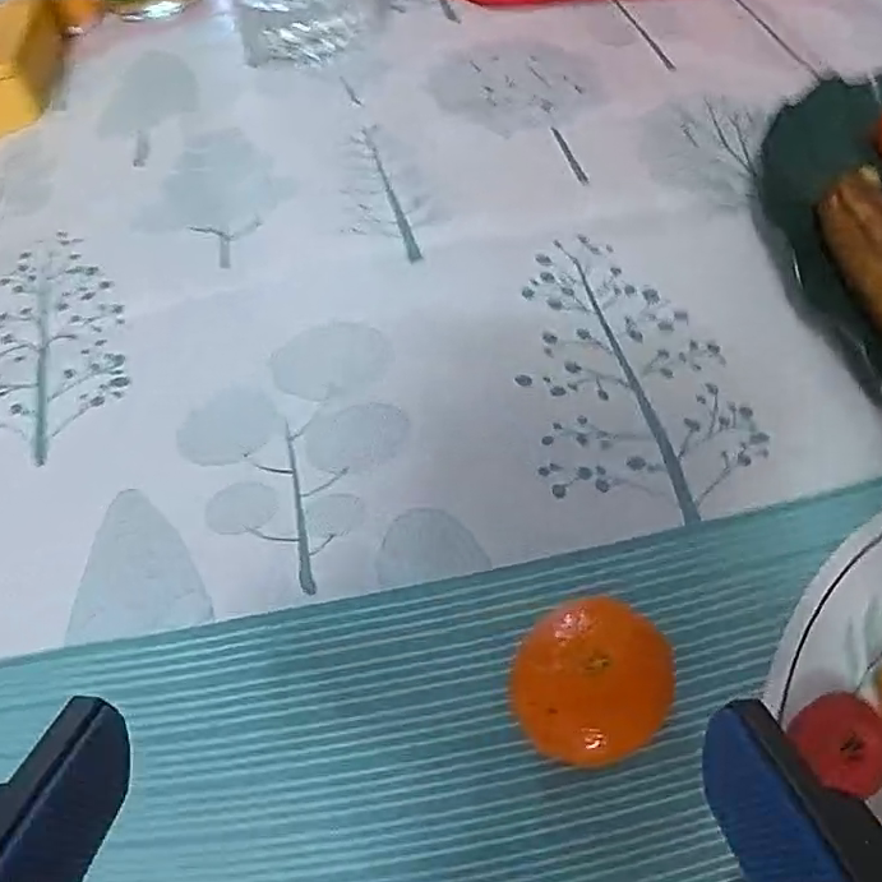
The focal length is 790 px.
**Question:** Tell me how wide the large orange at x=591, y=670 is.
**Answer:** 1.8 inches.

